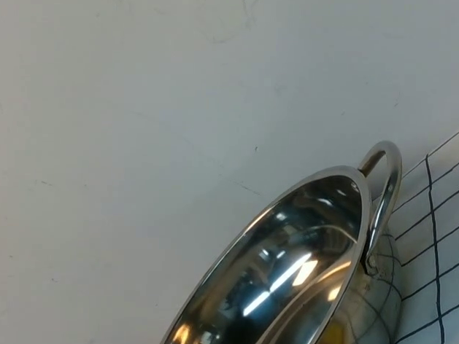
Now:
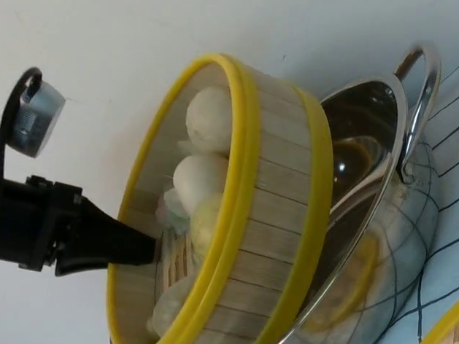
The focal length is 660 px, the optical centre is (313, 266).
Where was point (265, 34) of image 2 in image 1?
[238, 127]
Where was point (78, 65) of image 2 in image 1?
[55, 151]
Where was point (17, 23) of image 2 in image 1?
out of view
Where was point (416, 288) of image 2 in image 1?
out of view
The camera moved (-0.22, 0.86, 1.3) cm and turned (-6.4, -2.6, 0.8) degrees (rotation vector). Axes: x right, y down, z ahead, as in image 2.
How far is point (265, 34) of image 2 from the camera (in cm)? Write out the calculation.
Same point in image 1: (238, 127)
Lens distortion: small
Corrected for the turn = (238, 127) rotated by (6.4, 2.6, -0.8) degrees = (264, 49)
Parallax in y = 49 - 34 = 15 px
Pixels from centre = 49 - 266 = -217 px
Depth = (focal length * move down - pixels from centre * move ahead) / parallax = (660 * 0.86 - (-217) * 1.3) / 15 = (567.6 - (-282.1)) / 15 = 849.7 / 15 = 56.6 cm
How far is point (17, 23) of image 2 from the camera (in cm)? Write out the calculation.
Same point in image 1: out of view, so can't triangulate
Estimated depth: about 57.2 cm
